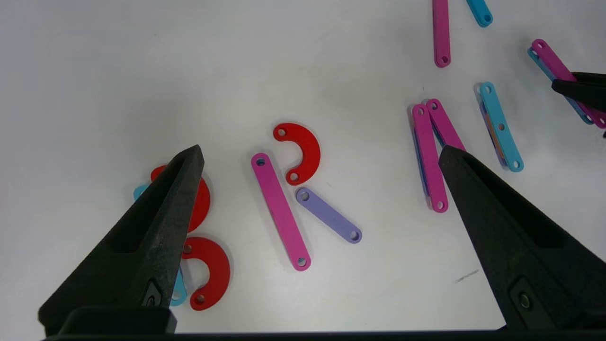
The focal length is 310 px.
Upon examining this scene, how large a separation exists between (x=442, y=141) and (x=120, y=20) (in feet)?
1.270

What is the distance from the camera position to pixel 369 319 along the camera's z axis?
33.4 centimetres

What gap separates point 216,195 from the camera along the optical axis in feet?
1.043

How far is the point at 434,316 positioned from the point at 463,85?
11.19 inches

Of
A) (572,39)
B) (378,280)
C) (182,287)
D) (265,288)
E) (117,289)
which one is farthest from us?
(572,39)

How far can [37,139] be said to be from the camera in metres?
0.293

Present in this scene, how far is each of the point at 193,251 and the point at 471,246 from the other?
320 millimetres

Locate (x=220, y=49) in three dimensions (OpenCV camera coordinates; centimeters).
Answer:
(-8.8, -13.1, 33.6)

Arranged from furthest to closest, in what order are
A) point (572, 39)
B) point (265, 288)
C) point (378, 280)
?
point (572, 39) → point (378, 280) → point (265, 288)

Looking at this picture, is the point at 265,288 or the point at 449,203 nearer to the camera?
the point at 265,288

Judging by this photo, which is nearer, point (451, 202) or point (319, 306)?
point (319, 306)

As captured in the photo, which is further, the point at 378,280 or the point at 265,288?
the point at 378,280

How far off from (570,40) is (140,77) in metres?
0.568

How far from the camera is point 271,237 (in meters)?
0.324

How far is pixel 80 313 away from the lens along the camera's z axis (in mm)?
58

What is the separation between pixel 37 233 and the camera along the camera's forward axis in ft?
0.934

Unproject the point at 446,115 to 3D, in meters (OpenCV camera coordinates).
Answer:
(0.178, -0.063, 0.368)

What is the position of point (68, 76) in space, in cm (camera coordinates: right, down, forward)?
(-23.4, -9.2, 30.5)

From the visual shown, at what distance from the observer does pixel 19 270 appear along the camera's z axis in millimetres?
279

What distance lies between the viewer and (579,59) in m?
0.429

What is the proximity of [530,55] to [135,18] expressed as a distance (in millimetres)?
493

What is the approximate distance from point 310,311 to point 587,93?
0.372 meters

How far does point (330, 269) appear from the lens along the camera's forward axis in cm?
33.2
